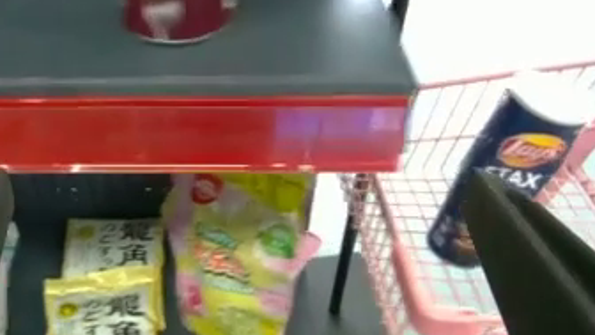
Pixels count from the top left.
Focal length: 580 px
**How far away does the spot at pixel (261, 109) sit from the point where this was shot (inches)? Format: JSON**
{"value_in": 11.9}

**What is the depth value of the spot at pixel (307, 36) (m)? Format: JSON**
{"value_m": 0.344}

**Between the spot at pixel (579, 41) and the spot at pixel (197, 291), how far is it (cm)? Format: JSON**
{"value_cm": 215.6}

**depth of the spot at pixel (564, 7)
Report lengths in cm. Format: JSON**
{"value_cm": 254.2}

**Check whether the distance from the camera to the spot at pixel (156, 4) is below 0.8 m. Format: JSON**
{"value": true}

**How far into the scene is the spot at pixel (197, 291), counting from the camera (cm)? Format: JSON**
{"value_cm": 59.6}

